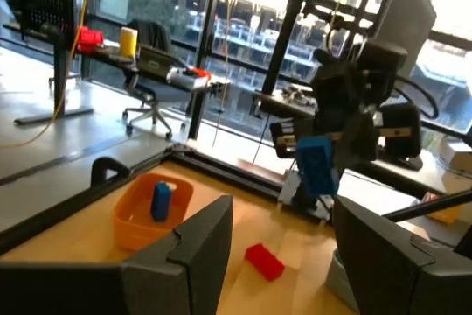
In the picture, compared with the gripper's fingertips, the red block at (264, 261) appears lower.
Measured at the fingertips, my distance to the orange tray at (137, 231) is 365 mm.
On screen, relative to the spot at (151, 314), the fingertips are higher.
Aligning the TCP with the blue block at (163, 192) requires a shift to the left.
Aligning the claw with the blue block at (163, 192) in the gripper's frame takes 181 mm left and 170 mm down.
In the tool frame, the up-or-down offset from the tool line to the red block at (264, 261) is 268 mm down.
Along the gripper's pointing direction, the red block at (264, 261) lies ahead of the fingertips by 294 mm.
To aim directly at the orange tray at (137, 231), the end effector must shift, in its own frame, down.
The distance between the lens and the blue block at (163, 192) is 505 mm.
